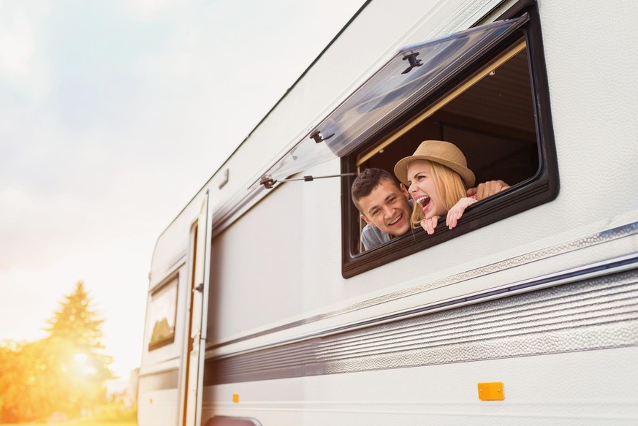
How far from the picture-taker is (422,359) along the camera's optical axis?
6.73ft

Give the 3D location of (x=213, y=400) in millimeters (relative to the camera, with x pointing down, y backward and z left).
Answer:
(1387, -4176, 786)

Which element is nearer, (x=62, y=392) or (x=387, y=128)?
(x=387, y=128)

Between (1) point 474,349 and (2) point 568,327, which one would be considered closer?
(2) point 568,327

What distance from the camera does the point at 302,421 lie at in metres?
2.81

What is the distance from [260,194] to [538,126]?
2363 mm

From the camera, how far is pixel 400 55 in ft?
6.72

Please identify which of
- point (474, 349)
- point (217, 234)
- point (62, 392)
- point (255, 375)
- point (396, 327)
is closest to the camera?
point (474, 349)

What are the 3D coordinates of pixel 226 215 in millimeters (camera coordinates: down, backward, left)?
(23, -4465, 736)

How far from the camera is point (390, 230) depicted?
2387 millimetres

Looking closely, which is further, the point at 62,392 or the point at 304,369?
the point at 62,392

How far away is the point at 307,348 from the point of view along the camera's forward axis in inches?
113

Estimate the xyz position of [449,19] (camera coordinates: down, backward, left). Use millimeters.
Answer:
(-743, -2162, -499)

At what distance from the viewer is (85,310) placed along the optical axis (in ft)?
99.3

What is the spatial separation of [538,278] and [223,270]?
10.4 feet

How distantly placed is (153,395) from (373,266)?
426cm

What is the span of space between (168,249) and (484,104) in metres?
4.25

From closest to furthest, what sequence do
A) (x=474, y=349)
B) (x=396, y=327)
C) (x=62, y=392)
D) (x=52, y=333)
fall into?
1. (x=474, y=349)
2. (x=396, y=327)
3. (x=62, y=392)
4. (x=52, y=333)

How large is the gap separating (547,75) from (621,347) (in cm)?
83

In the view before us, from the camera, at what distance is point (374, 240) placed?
8.28ft

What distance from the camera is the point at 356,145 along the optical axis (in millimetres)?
2729

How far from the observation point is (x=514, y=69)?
2357mm

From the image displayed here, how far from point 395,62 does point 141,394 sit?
5609 millimetres
